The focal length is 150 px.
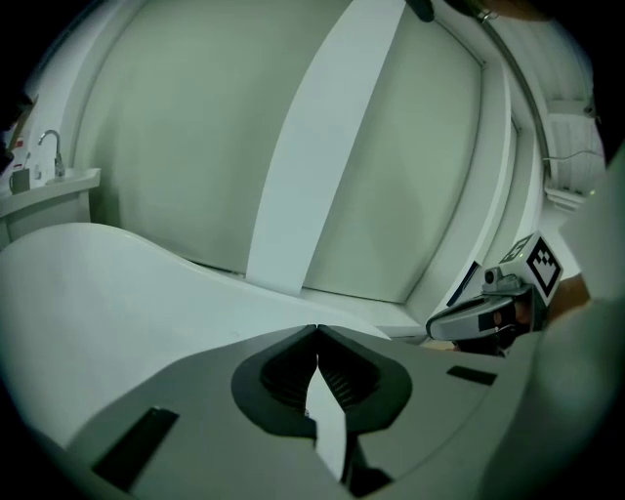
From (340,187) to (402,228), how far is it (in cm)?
38.8

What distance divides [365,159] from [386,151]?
10.6 centimetres

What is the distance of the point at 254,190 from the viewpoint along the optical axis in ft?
1.632

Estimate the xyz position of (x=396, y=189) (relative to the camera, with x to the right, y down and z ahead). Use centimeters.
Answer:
(37.8, -27.7, 59.0)

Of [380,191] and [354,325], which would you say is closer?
[354,325]

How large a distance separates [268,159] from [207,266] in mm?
527

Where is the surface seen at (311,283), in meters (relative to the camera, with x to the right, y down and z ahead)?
(-0.013, 0.168, 0.736)

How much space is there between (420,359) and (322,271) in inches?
25.78

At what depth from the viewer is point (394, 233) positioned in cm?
68.2

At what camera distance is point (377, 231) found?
2.185 ft

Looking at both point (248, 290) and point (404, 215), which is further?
point (404, 215)

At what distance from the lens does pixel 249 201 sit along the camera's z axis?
51.1 centimetres

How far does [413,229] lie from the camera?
69.0cm

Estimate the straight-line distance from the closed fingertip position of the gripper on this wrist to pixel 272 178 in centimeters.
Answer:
38.0

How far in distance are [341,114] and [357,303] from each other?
0.843m

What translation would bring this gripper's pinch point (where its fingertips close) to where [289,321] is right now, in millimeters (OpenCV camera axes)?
(-96, 205, 391)

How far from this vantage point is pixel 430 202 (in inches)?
25.02

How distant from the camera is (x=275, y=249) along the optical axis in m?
0.460

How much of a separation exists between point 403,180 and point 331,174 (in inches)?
16.45

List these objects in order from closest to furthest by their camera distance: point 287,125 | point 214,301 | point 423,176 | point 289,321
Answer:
point 287,125
point 214,301
point 289,321
point 423,176

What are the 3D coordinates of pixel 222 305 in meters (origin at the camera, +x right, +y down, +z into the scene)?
(-0.303, 0.181, 0.426)

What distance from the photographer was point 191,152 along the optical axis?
1.290 ft

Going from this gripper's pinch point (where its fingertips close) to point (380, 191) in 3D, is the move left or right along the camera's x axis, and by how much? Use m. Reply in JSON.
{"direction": "right", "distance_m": 0.283}

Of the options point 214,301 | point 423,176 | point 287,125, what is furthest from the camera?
point 423,176

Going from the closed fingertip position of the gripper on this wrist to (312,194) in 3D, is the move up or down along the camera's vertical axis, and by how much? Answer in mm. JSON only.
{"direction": "up", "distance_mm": 214}

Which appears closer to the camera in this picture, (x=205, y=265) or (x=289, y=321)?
(x=289, y=321)

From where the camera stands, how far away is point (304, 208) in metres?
0.420
